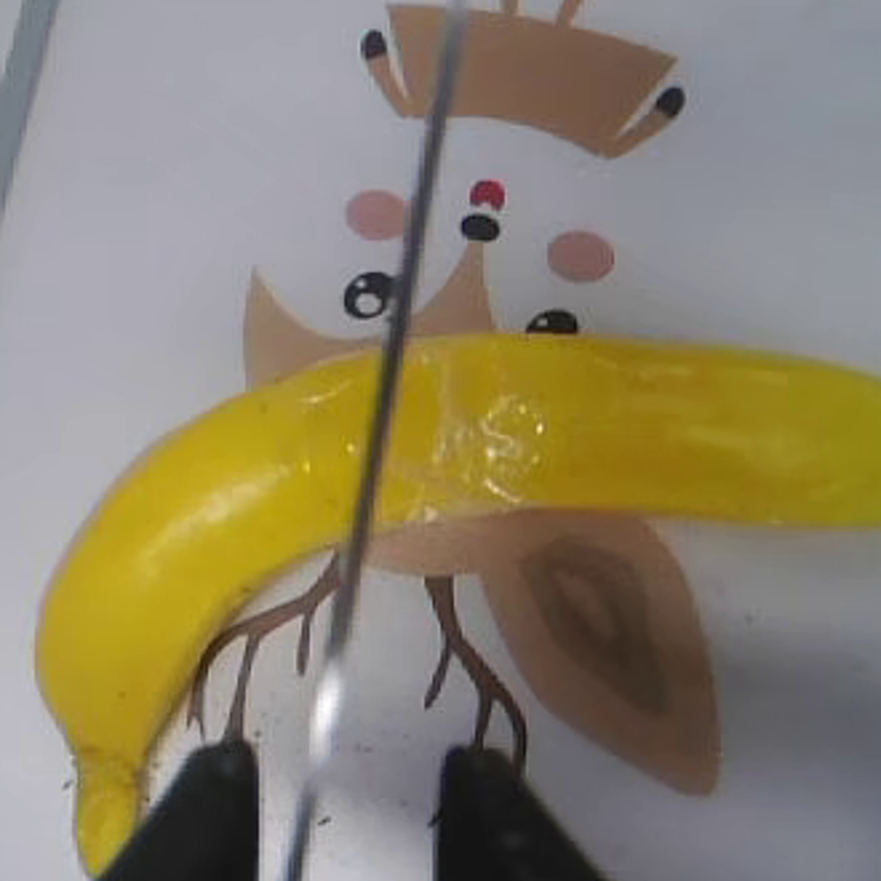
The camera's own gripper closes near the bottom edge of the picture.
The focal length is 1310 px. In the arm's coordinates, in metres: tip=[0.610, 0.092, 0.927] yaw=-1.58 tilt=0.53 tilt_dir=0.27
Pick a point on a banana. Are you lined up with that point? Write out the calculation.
Banana: at (532, 449)
Where the gripper would land: (449, 772)
Gap right in the image ≈ 0.017 m
Gap up in the image ≈ 0.061 m
Image right, in the arm's axes = (cos(yaw), sin(yaw)) = (cos(-1.58), sin(-1.58)) = (-0.009, -1.000)
Image up, in the arm's axes = (-sin(yaw), cos(yaw)) = (1.000, -0.009)
Move = gap right * image right + gap up * image up = 0.017 * (-0.009, -1.000) + 0.061 * (1.000, -0.009) = (0.061, -0.018) m
Goal = tip + move = (0.610, 0.092) + (0.061, -0.018) = (0.671, 0.074) m
Distance to move = sqrt(0.061^2 + (-0.018)^2) = 0.064 m
Lined up (within 0.02 m)? 0.064 >= 0.02, so no
